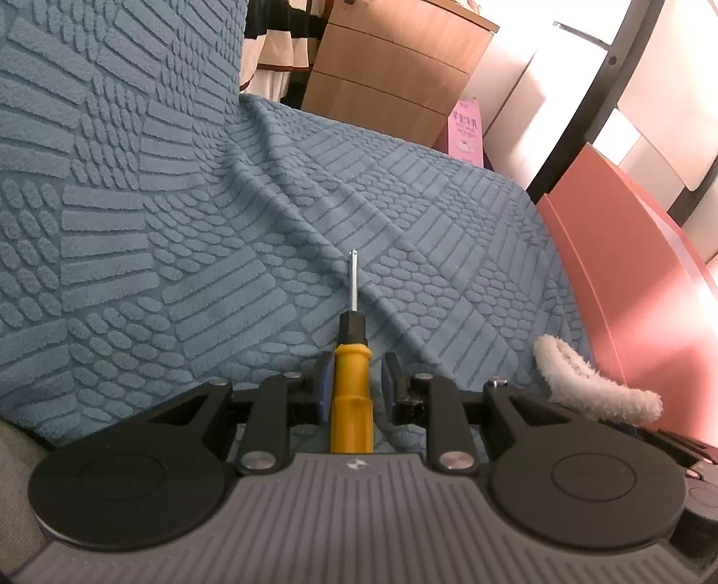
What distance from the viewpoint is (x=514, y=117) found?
110.6cm

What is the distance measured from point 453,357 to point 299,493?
0.522 feet

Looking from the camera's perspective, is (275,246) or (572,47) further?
(572,47)

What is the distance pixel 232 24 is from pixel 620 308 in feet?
1.387

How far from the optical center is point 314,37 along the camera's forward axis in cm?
71.5

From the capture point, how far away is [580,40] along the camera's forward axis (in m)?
0.716

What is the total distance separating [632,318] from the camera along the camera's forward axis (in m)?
0.208

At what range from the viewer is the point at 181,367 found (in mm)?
140

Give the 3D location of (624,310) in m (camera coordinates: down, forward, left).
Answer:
(0.026, 0.219, -0.230)

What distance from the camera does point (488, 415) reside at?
0.283 ft

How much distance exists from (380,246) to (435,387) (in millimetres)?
151

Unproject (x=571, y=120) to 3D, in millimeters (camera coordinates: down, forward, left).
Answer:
(-200, 320, -267)

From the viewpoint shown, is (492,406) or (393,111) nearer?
(492,406)

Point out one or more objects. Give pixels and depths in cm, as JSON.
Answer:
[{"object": "plush toy", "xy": [593, 387], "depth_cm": 14.8}]

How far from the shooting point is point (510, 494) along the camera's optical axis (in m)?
0.046

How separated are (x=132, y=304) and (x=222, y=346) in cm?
5.6

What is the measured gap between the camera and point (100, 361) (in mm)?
119
